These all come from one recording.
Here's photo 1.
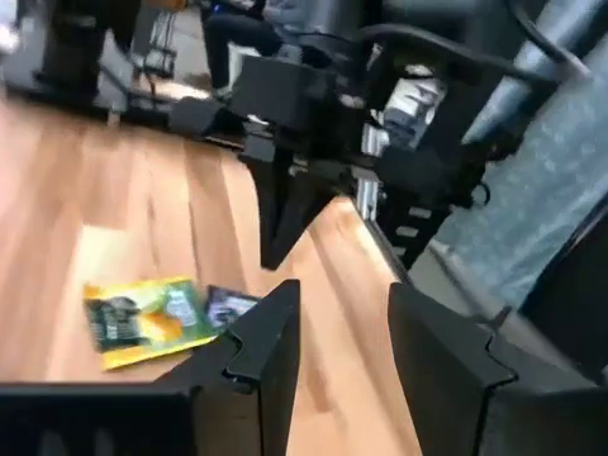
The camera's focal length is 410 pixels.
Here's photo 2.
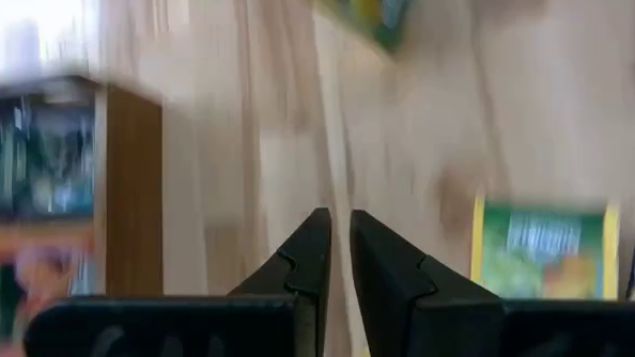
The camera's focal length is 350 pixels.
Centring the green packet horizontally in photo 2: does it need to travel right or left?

left

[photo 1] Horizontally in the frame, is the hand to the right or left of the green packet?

right

